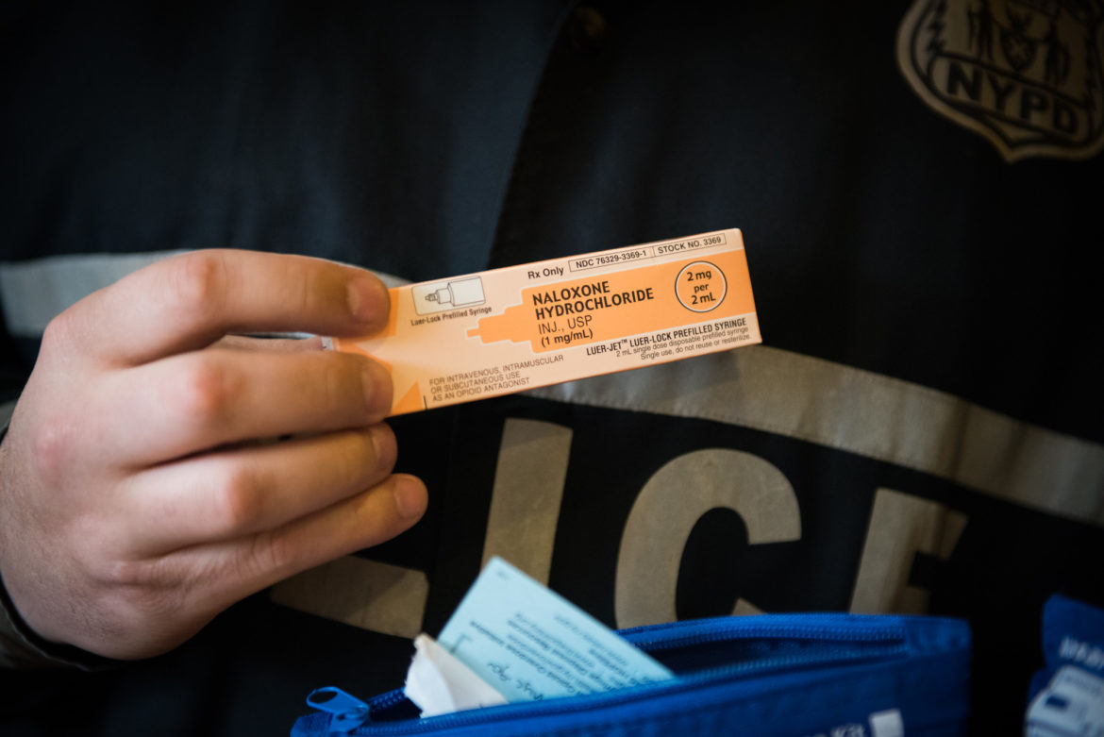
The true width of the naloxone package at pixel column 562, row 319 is 31 millimeters.
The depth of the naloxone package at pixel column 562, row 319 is 180 millimeters.
